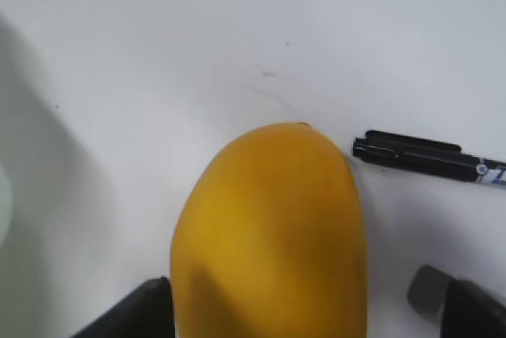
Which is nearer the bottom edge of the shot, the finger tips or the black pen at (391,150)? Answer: the finger tips
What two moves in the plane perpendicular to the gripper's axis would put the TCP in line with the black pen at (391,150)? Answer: 3.4 centimeters right, 2.0 centimeters up
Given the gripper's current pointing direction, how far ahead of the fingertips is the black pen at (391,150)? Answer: around 7.5 centimeters
